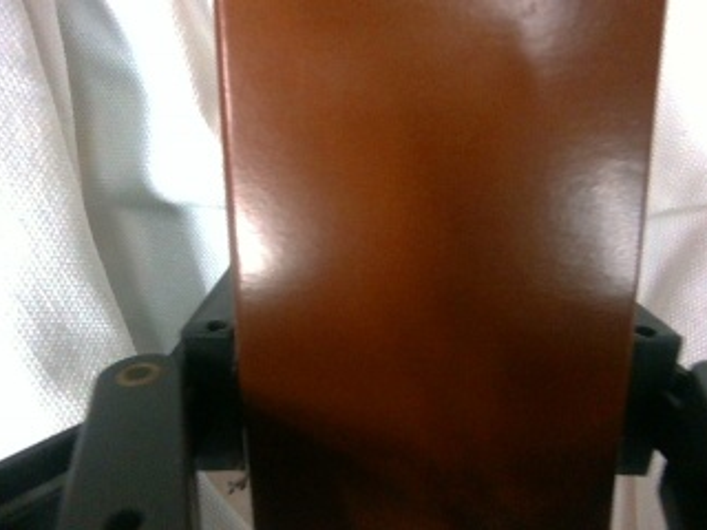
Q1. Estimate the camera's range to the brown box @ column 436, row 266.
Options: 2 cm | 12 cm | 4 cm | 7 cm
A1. 7 cm

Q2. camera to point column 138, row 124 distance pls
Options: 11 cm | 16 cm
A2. 11 cm

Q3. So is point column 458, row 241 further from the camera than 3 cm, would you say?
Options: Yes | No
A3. Yes

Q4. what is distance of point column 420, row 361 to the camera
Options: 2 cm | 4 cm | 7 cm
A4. 7 cm

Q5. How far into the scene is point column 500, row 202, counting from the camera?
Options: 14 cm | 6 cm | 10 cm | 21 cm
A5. 6 cm

